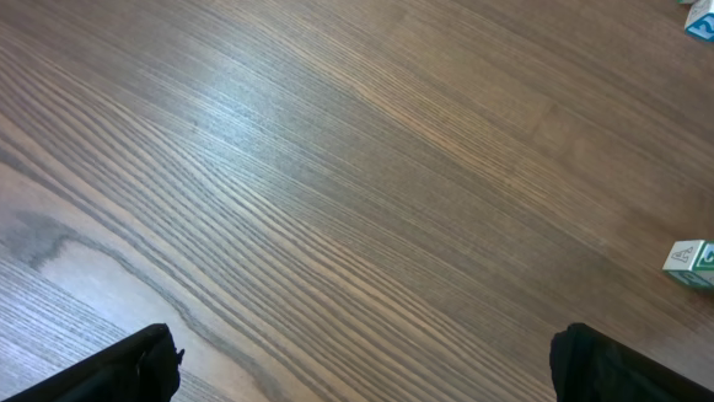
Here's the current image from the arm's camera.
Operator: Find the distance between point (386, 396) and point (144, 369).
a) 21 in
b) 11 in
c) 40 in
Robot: b
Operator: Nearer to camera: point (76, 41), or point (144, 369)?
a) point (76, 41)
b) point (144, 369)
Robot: b
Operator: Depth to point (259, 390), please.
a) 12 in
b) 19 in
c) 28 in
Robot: a
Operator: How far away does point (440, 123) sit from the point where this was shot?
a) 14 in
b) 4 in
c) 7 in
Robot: a
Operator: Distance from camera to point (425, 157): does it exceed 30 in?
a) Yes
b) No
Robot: b
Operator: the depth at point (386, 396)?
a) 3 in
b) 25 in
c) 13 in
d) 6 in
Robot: c
